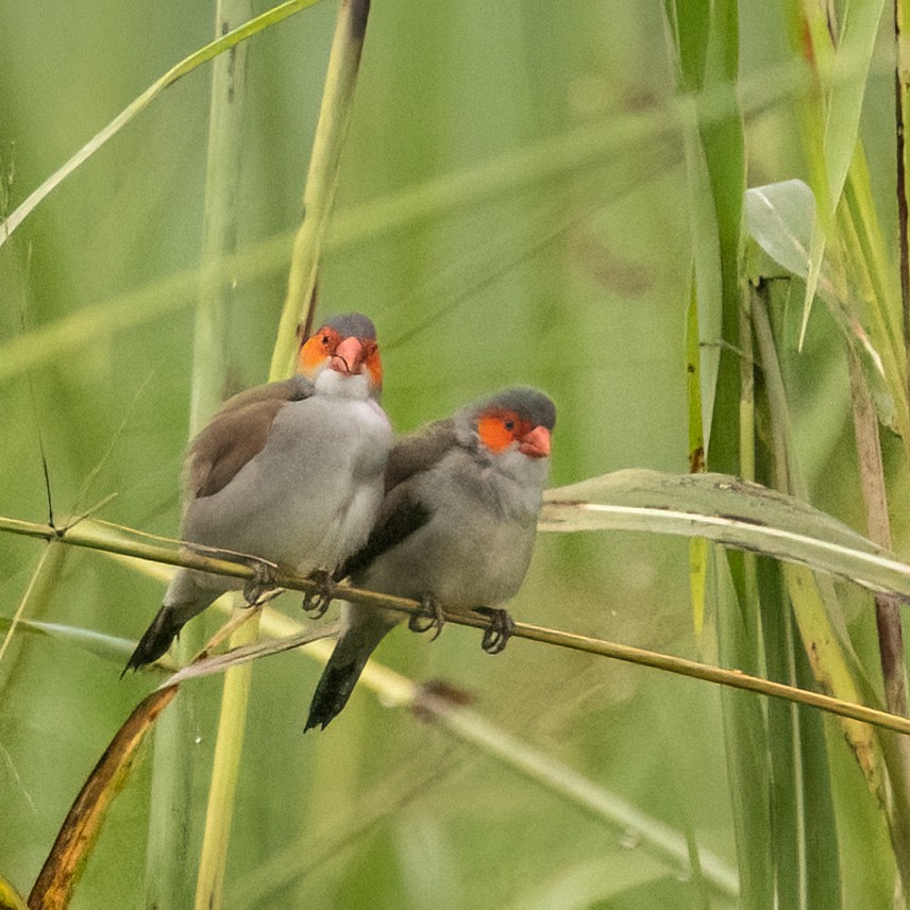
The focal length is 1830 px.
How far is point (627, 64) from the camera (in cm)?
45.0
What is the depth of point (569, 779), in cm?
44.6
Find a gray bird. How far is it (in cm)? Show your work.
Location: (285, 474)
Edges: (135, 668), (374, 325)
Size in the image = √((374 − 135)² + (668 − 325)²) = 418 px
Actual size ≈ 9.4 cm
Depth = focal length × actual size ÷ size in the image = 1830 × 9.4 ÷ 418 = 41.2 cm
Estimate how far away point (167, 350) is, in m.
0.45
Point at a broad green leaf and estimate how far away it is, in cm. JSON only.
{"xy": [730, 524], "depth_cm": 40.2}
